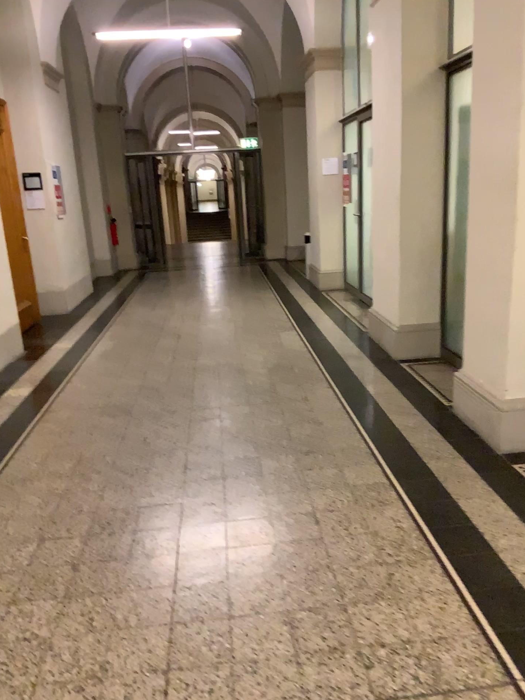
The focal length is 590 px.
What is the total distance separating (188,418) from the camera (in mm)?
3799

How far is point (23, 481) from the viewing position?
3.09 m

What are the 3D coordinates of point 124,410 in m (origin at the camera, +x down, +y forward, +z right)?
(0.41, 3.99, -0.93)

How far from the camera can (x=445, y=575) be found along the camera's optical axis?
7.11 ft

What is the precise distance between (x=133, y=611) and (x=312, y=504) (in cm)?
96

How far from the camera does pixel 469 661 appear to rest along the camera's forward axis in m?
1.79

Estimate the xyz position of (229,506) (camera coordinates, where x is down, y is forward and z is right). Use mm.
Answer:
(726, 2731, -151)

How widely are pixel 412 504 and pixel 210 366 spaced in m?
2.50

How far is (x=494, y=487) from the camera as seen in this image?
274 centimetres

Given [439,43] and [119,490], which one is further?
[439,43]

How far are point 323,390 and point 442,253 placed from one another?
152 cm

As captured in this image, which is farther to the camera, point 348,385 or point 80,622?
point 348,385

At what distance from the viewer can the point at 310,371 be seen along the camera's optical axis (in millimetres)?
4558

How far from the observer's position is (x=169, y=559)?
7.78 ft

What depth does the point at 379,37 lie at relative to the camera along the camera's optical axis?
15.3 ft

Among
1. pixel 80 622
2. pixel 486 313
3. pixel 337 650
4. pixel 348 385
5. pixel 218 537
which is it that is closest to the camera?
pixel 337 650

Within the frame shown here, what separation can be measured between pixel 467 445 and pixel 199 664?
1920 millimetres

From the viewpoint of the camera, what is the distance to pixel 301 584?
2.18 metres

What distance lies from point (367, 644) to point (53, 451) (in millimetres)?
2215

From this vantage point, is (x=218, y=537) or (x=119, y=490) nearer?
(x=218, y=537)

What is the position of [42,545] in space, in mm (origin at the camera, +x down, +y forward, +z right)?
(837, 2527, -943)

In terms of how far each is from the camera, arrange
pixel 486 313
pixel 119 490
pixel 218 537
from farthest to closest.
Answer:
1. pixel 486 313
2. pixel 119 490
3. pixel 218 537

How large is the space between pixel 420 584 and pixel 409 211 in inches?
123
